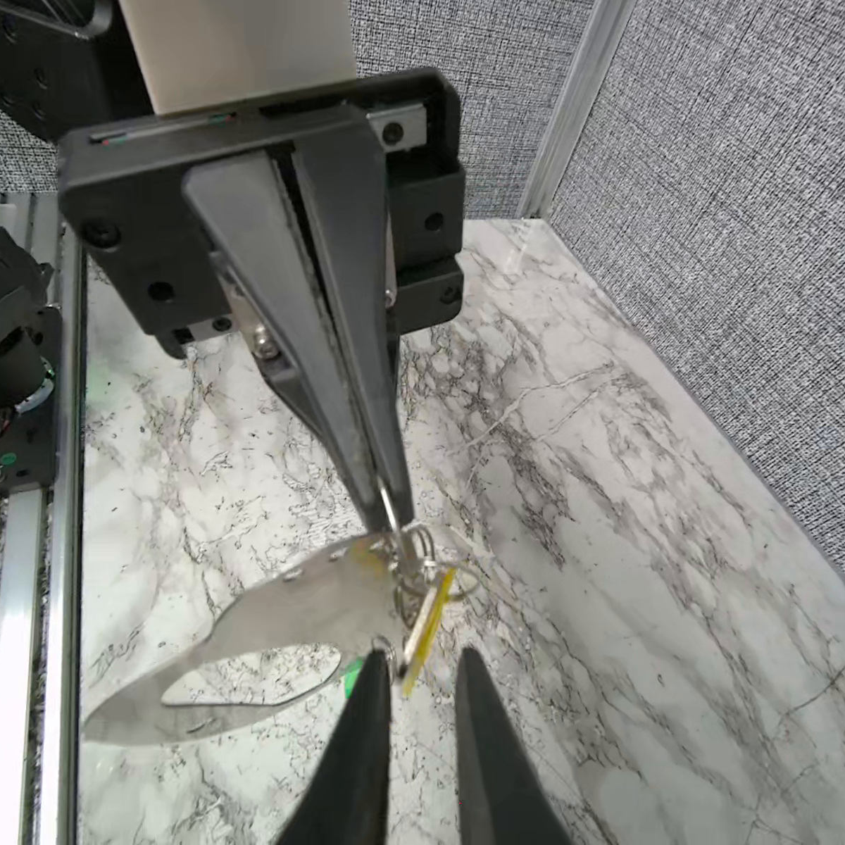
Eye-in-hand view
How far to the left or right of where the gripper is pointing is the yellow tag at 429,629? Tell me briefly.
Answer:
Close to 0.2 cm right.
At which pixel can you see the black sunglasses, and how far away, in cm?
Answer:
The camera can't see the black sunglasses from here.
